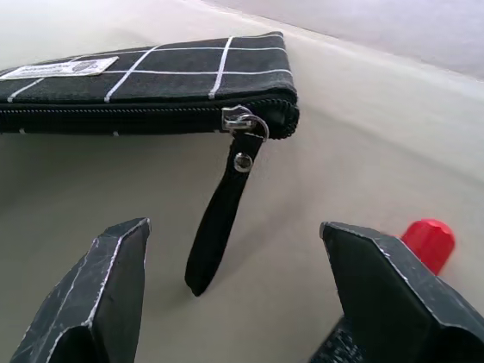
**Question:** How wide should I open the fingers to get around the black zipper strap? Reply in plain English.
**Answer:** Side to side, the width of the black zipper strap is about 11 mm.

**Question:** How far does the camera sit from the black zipper strap? Reply in plain English.
**Answer:** Relative to the camera, the black zipper strap sits at a depth of 124 mm.

**Question:** Whats the length of the black zipper strap
Reply in plain English.
**Answer:** Physically, the black zipper strap is about 64 mm in length.

